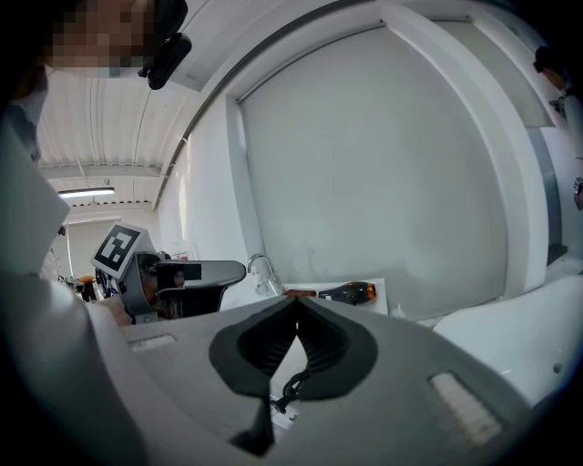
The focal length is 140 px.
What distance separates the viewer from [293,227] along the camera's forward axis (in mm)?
910

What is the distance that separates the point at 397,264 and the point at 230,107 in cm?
186.8

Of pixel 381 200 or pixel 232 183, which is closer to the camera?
pixel 381 200

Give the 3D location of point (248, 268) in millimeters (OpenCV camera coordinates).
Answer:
(-225, 187, 640)

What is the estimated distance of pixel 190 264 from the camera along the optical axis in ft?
0.421

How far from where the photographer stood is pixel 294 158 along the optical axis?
86.8 cm

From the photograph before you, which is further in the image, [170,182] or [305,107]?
[170,182]

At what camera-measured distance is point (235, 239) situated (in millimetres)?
992

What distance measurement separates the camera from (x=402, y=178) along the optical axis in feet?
1.853

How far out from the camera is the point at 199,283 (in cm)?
12.3

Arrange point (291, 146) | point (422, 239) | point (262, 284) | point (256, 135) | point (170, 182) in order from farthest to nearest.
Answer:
1. point (170, 182)
2. point (256, 135)
3. point (291, 146)
4. point (262, 284)
5. point (422, 239)

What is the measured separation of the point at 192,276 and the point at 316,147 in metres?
0.904

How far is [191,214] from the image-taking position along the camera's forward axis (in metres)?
1.449

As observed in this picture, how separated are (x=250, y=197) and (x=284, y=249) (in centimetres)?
50.6

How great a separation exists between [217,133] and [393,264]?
1.729m

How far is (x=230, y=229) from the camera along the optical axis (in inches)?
39.88

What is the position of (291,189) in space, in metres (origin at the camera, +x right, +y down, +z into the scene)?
(-0.022, -0.268, 0.898)

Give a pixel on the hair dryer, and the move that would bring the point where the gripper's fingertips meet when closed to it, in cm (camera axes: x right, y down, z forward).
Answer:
(349, 293), offset (21.7, 19.1, 37.4)
